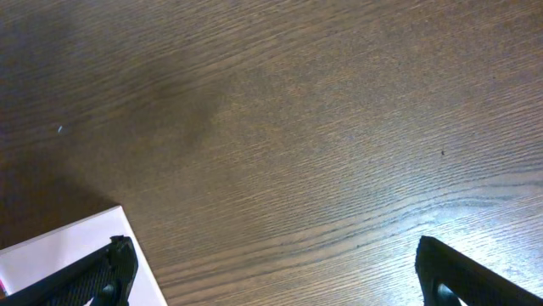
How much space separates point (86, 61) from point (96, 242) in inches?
5.98

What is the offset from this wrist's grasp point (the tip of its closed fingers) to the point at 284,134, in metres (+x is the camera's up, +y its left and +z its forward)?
(0.049, -0.013, 0.130)

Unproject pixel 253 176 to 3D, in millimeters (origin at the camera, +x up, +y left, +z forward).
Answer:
(-20, 13, 227)

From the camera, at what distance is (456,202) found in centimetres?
22.0

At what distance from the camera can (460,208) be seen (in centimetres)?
22.0

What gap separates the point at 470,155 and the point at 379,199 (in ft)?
0.261

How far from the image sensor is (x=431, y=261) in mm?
86

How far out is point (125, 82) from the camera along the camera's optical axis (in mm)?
230

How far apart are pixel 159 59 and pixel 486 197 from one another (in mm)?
289

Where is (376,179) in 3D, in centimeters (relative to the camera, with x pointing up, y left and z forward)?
(-2.2, -8.7, 22.3)

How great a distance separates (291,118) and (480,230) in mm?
178

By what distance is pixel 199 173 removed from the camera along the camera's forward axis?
9.04 inches

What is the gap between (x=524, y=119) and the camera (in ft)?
0.706

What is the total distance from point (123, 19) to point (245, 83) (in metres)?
0.116

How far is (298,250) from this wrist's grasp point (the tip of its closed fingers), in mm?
143

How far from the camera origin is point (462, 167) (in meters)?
0.219

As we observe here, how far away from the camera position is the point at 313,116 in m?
0.223

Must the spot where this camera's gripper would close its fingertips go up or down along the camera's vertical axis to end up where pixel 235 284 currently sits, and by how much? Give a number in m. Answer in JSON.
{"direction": "down", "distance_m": 0.077}

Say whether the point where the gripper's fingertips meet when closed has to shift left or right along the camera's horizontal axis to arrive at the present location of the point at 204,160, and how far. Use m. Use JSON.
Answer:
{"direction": "left", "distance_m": 0.053}

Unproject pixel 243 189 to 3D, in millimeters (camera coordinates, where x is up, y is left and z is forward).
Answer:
(-31, 21, 228)

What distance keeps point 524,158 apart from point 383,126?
0.114 metres

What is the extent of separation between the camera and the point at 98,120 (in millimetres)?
232
